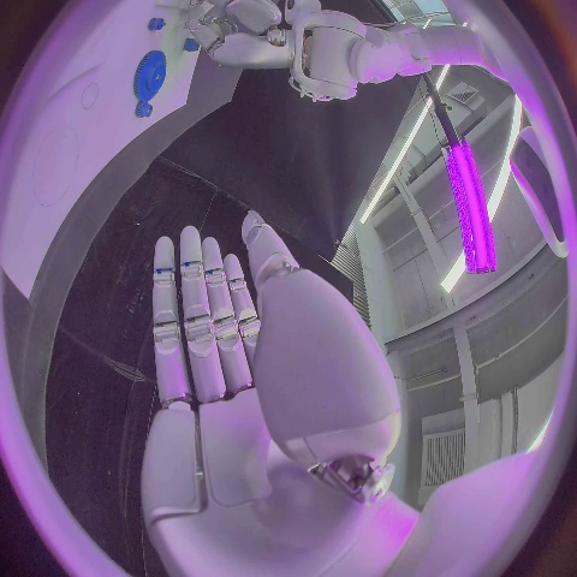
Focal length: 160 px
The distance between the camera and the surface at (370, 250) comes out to 218.4 cm.
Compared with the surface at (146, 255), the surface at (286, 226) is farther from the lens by 49.6 cm.
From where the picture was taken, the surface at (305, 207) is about 105.2 cm away.
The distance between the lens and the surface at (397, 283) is 246.3 cm.
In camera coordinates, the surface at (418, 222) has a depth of 180.1 cm.
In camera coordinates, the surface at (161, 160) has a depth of 67.7 cm.
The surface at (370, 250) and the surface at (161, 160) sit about 251.1 cm from each other.
